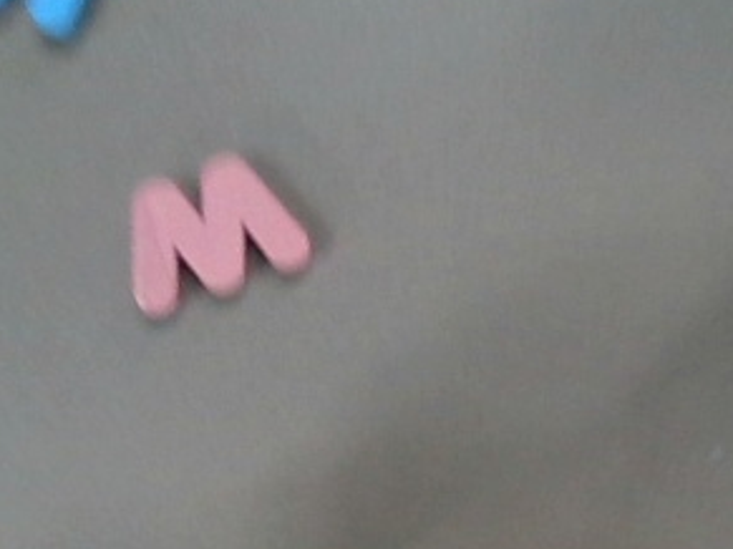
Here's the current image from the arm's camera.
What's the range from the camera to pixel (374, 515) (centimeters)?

20.5 cm

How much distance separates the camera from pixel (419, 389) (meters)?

0.203 m

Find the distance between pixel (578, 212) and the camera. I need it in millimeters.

200 mm

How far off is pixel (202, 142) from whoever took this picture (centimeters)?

20.0 cm

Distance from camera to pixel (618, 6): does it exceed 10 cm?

Yes

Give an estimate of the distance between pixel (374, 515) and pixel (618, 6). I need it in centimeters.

11.5 cm

